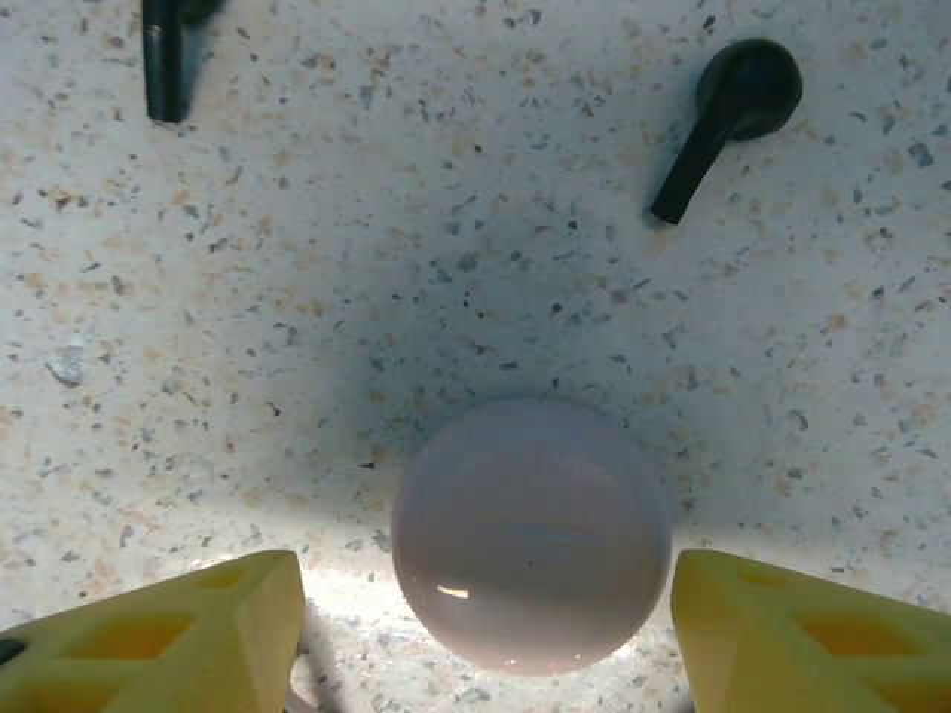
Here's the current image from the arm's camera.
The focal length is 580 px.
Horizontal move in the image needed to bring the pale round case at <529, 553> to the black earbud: right.
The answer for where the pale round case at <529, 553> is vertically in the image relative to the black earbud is down.
